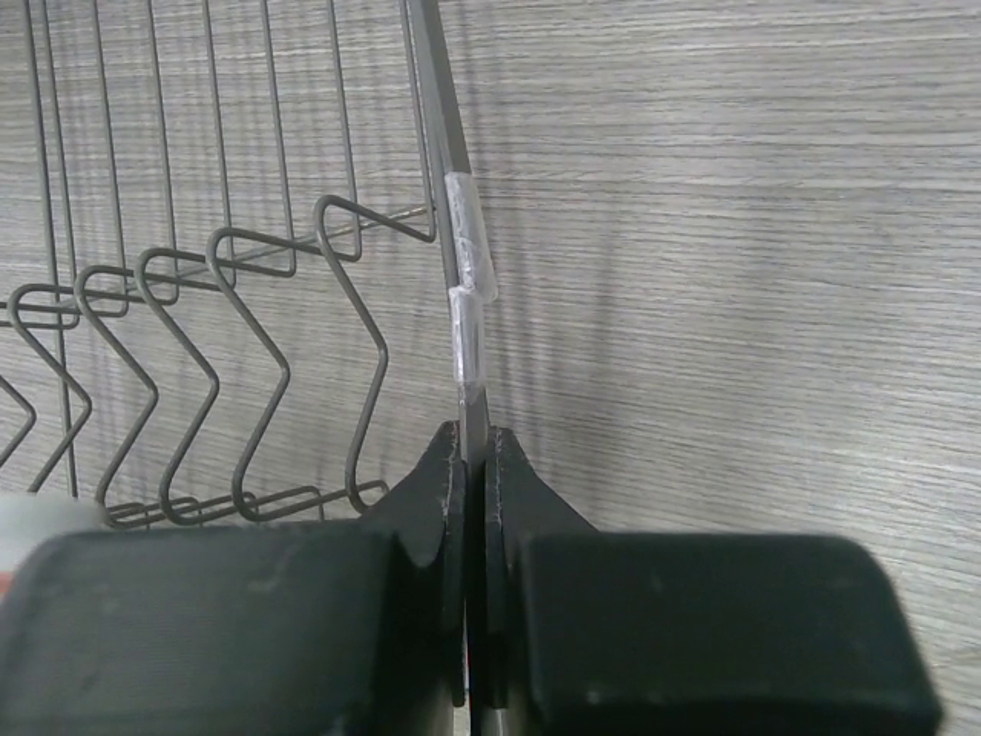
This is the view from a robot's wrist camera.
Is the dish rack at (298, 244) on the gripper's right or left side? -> left
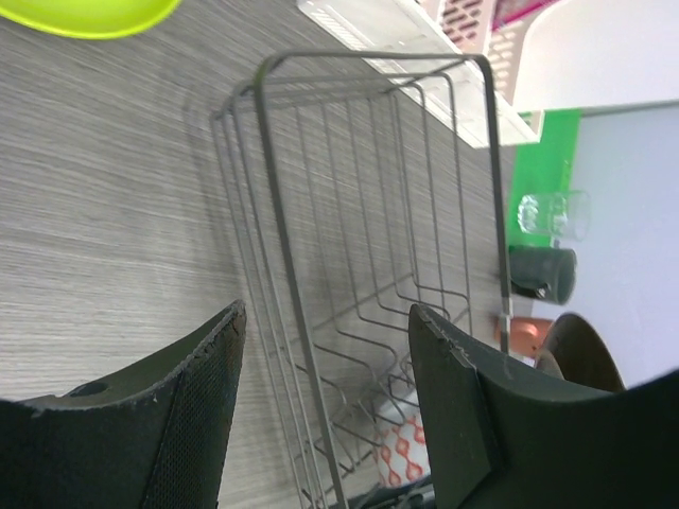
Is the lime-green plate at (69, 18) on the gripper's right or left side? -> left
